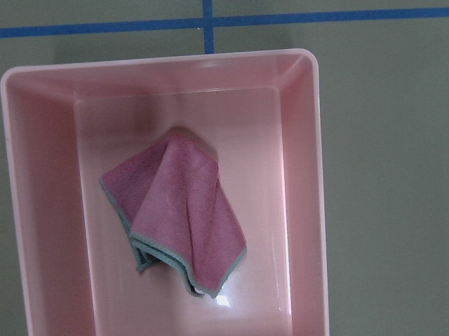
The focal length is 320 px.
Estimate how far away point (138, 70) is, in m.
0.264
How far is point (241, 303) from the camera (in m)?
0.368
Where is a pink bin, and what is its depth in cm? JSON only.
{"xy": [302, 174], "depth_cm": 29.8}
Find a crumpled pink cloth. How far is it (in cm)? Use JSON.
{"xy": [179, 216], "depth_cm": 30.8}
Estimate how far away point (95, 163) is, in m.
0.354
